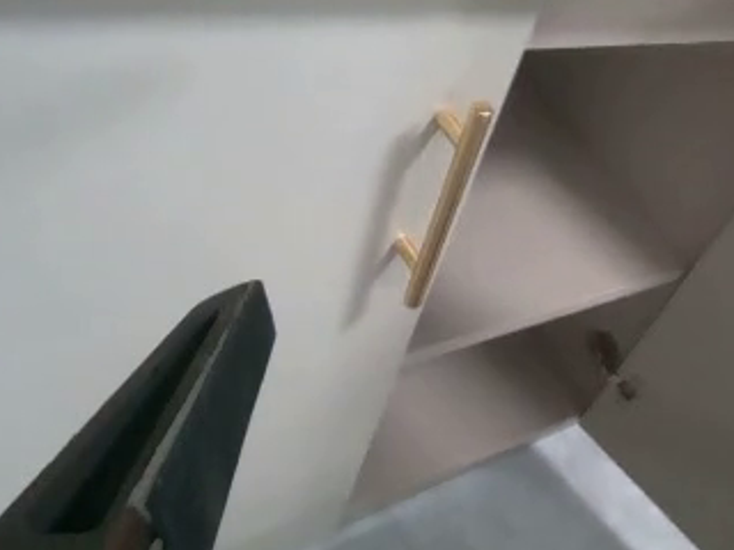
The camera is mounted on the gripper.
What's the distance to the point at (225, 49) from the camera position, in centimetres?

About 28.5 cm

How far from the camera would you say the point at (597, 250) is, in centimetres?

About 75.6 cm

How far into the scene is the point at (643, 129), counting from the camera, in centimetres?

About 77.5 cm

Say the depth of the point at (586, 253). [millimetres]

About 750 mm

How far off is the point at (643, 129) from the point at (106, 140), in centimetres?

About 63.0 cm

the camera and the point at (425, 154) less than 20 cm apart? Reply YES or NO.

NO

